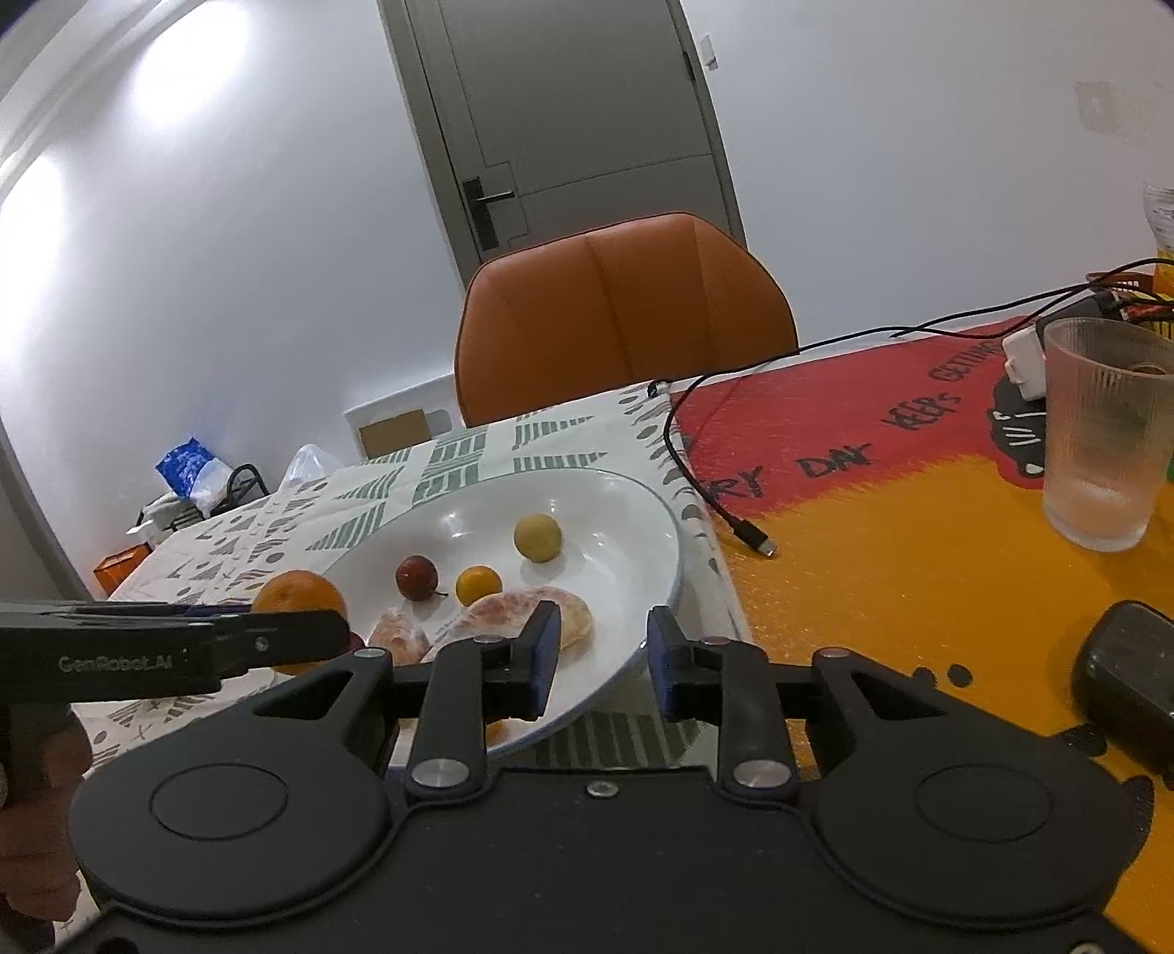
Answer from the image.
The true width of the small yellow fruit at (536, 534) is 1.1 inches.
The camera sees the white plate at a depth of 10.8 inches.
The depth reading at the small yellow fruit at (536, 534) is 11.8 inches.
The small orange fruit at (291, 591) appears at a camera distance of 7.2 inches.
